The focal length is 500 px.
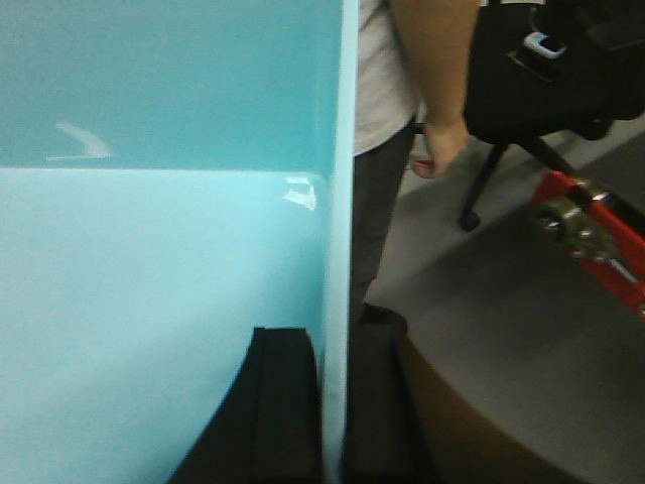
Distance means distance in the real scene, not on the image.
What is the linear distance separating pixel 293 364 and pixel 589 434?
1.29 meters

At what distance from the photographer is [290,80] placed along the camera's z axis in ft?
0.72

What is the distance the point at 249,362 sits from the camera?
9.8 cm

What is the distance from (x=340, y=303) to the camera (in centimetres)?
11.5

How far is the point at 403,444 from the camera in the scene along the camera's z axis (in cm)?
8.0

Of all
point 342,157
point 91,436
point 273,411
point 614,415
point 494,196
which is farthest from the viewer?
point 494,196

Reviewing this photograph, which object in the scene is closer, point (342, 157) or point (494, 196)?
point (342, 157)

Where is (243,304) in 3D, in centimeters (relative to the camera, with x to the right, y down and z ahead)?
(-3.5, 3.4, 21.7)

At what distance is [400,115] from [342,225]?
1.896 feet

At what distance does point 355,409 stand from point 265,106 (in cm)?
16.5

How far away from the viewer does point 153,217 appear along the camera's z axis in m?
0.22

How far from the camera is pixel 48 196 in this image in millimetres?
221

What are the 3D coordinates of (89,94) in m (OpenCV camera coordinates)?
(-0.102, -0.057, 0.218)

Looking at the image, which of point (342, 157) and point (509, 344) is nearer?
point (342, 157)

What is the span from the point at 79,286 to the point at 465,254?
52.64 inches

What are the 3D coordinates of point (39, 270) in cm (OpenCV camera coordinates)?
(-11.6, 1.8, 20.6)

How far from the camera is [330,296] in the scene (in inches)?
4.60

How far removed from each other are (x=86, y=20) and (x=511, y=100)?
41.52 inches

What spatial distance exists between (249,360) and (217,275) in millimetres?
121

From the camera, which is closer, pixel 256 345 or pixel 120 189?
pixel 256 345

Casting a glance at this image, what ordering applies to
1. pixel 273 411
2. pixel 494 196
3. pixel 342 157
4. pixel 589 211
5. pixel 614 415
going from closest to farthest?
pixel 273 411 < pixel 342 157 < pixel 589 211 < pixel 614 415 < pixel 494 196

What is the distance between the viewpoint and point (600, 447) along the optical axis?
112.9 cm

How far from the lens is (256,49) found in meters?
0.21
